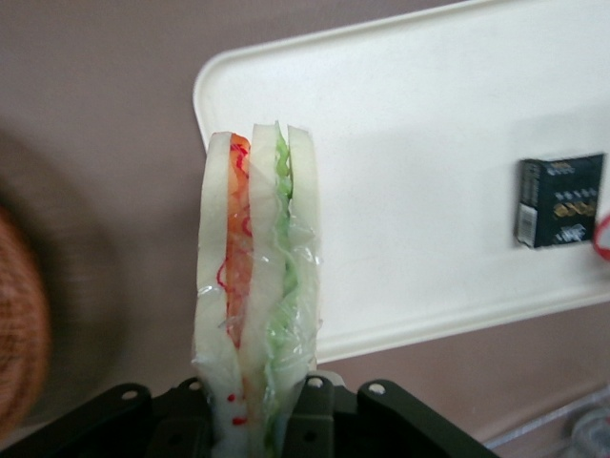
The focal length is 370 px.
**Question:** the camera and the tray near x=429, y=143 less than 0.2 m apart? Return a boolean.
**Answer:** false

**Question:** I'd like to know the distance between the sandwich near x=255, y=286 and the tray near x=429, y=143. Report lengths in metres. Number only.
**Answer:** 0.22

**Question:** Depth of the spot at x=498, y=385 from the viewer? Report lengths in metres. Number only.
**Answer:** 0.37

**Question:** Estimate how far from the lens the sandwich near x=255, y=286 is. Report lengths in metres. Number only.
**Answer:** 0.13

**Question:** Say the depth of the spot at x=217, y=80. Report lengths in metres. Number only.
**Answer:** 0.27

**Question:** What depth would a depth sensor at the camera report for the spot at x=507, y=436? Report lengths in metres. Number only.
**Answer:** 0.39

